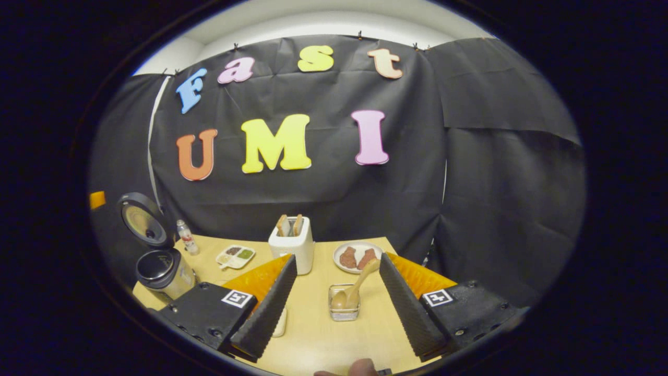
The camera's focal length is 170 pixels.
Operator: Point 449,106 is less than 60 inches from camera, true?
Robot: Yes.
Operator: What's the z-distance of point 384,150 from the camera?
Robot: 32.4 inches.
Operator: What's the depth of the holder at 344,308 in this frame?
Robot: 12.3 inches.
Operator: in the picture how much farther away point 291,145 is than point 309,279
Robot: 11.3 inches.
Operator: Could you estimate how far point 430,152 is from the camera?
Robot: 32.8 inches.
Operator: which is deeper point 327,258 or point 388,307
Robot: Point 327,258.
